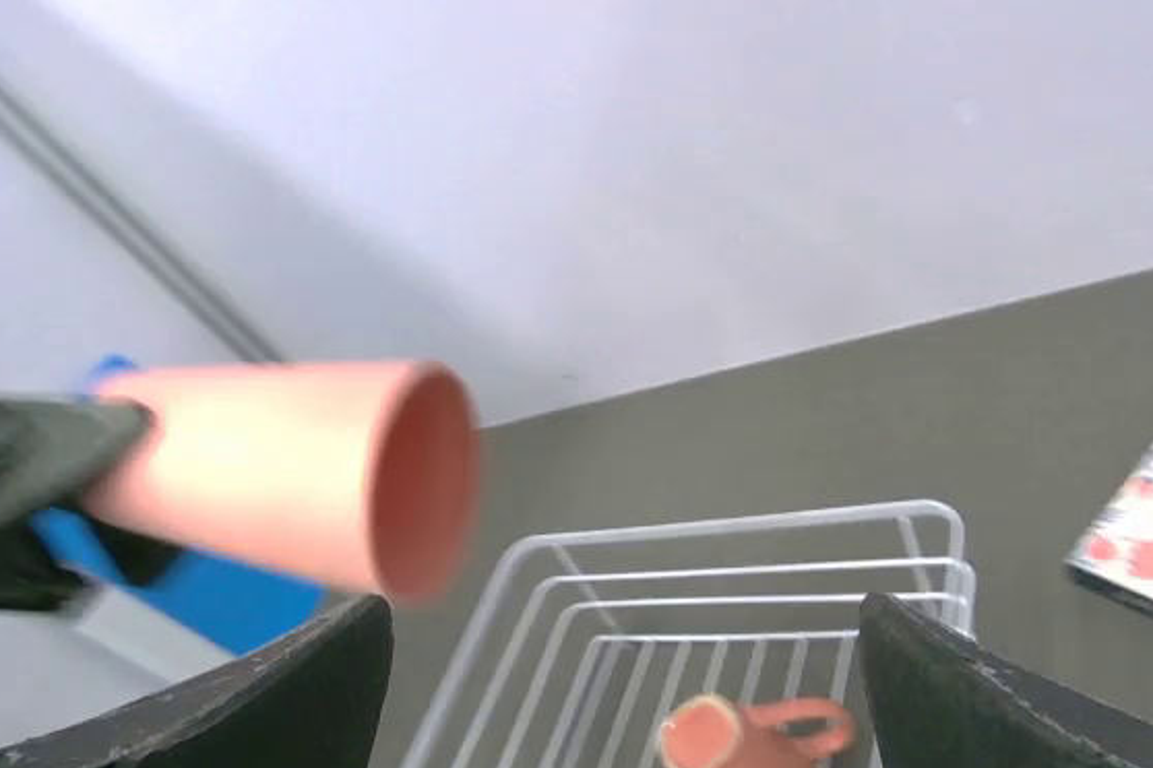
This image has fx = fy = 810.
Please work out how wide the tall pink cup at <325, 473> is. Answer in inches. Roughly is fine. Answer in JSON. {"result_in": 3}
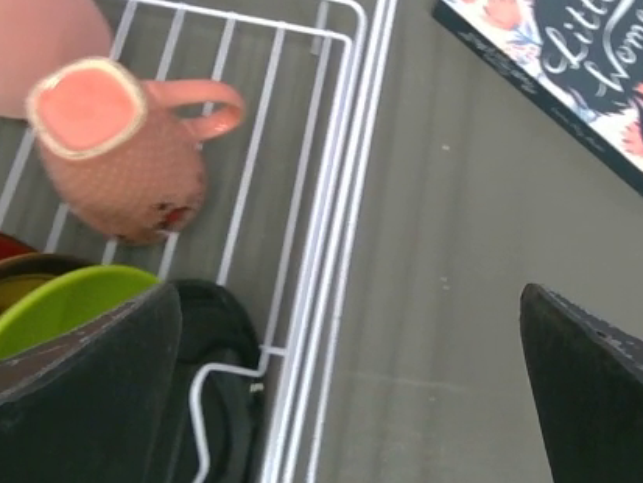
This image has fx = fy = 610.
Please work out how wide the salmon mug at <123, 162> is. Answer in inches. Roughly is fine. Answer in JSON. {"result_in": 4}
